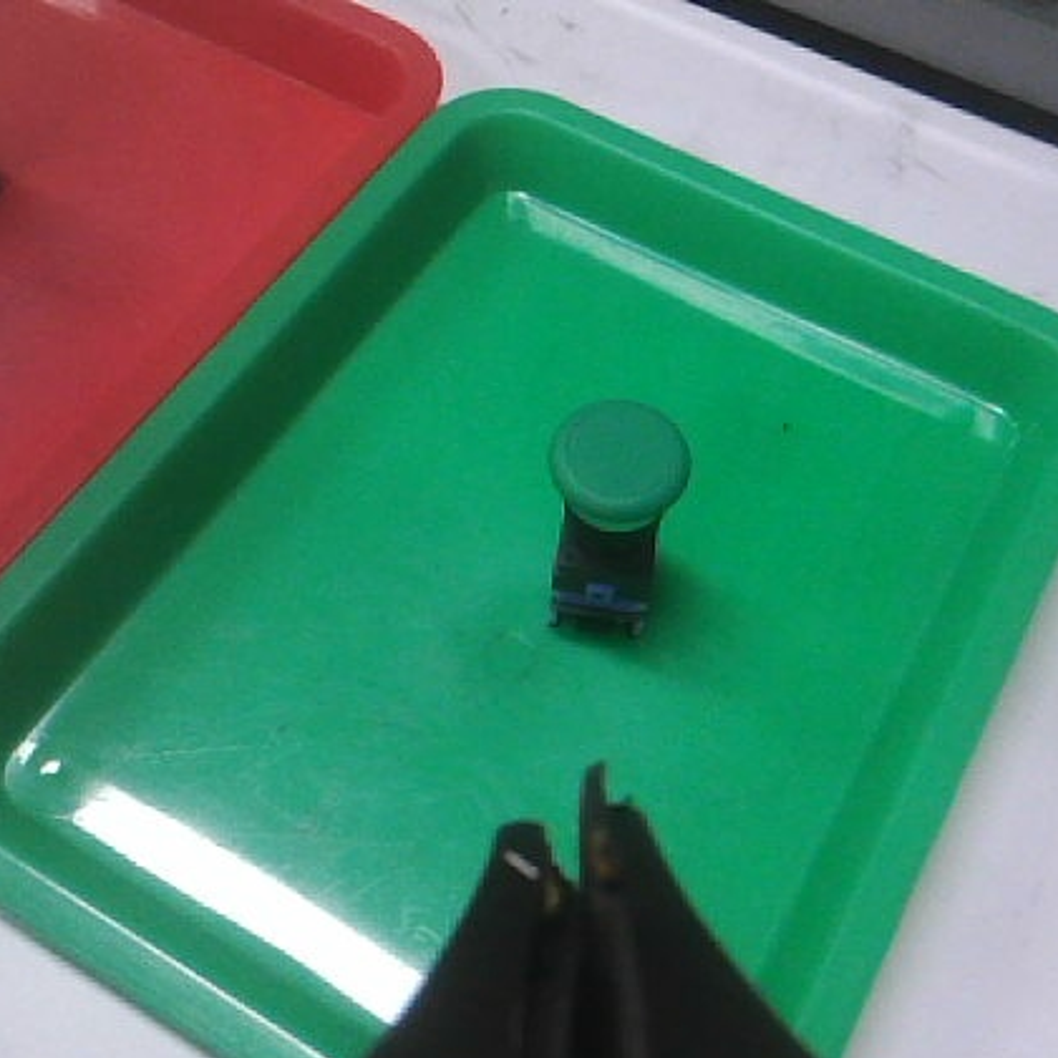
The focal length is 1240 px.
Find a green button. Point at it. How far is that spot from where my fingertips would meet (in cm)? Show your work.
Where the fingertips would meet: at (583, 915), depth ≈ 11.7 cm
Green button: at (618, 459), depth ≈ 32.4 cm
Ahead = object depth - fingertip depth = 32.4 - 11.7 = 20.7 cm
Right of the fingertips ≈ 1.4 cm
Down from the fingertips ≈ -6.2 cm
Total distance = √(ahead² + right² + down²) = √(20.7² + 1.4² + (-6.2)²) = 21.7 cm
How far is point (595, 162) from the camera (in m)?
0.448
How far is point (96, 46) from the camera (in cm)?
49.8
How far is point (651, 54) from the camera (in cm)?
51.5
